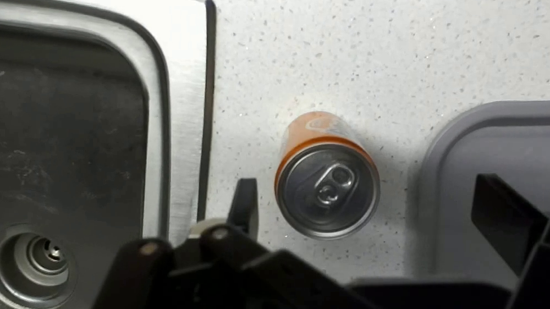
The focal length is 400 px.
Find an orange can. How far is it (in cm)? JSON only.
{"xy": [326, 177], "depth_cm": 20.1}
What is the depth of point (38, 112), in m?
0.430
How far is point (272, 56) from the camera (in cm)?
29.4
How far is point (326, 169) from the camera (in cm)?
19.9
